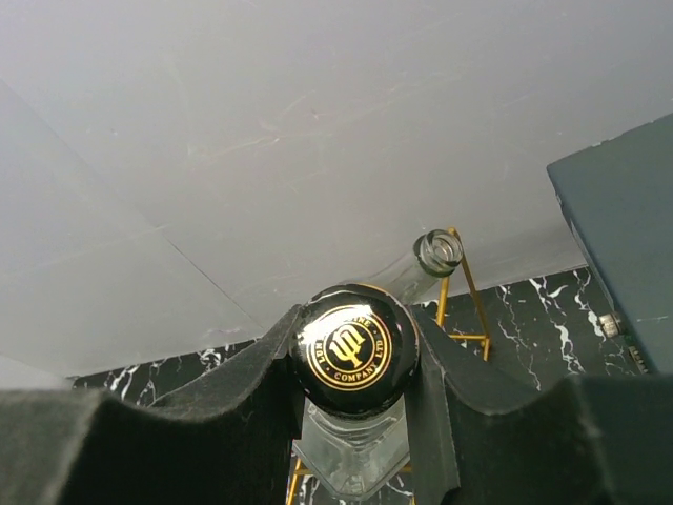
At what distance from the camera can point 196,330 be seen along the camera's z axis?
24.88 inches

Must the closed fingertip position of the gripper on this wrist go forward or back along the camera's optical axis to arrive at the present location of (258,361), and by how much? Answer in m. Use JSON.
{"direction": "back", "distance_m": 0.053}

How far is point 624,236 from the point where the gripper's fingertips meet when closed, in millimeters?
124

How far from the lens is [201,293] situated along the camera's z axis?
1.844 ft

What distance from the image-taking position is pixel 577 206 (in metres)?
0.20

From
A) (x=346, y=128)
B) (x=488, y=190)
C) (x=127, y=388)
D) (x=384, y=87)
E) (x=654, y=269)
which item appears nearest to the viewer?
(x=654, y=269)

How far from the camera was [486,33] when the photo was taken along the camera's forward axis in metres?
0.31

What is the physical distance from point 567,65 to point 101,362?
72.8cm

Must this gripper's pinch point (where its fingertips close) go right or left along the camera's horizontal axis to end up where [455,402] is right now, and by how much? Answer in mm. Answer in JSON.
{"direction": "right", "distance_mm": 18}

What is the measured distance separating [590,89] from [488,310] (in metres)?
0.26

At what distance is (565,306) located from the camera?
1.572 ft

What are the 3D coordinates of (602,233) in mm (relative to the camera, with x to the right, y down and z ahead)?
(112, -8, 186)

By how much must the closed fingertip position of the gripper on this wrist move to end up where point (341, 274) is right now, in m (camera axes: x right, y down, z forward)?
(0.005, 0.006, 0.375)

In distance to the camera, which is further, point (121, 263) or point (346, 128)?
point (121, 263)

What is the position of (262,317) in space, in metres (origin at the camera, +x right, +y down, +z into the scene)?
(-0.096, 0.084, 0.602)

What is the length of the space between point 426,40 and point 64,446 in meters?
0.34

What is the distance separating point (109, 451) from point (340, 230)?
43.3cm

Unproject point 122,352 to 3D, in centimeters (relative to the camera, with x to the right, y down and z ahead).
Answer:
(-31.6, 14.9, 69.1)

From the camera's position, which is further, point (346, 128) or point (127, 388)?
point (127, 388)

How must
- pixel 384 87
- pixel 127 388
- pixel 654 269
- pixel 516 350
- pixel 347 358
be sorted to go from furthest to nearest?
pixel 127 388 > pixel 516 350 > pixel 384 87 > pixel 654 269 > pixel 347 358

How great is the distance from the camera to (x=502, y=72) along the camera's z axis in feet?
1.09

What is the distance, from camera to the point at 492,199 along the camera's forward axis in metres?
0.43

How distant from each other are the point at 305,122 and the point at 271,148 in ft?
0.13

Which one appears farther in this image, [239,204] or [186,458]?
[239,204]

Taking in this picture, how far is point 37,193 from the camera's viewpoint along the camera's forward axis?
0.44 meters

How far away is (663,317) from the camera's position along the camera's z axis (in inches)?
6.17

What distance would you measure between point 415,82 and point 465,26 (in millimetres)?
51
